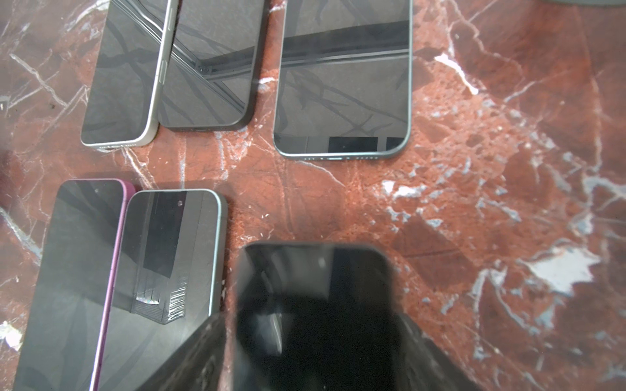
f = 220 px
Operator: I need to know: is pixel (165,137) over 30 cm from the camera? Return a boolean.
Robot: false
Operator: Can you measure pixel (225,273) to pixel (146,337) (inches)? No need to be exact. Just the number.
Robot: 2
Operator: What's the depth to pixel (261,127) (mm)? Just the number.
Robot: 136
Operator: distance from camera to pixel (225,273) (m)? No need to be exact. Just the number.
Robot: 0.13
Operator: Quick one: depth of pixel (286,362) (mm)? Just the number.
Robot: 99
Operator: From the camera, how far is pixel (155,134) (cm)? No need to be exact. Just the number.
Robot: 16
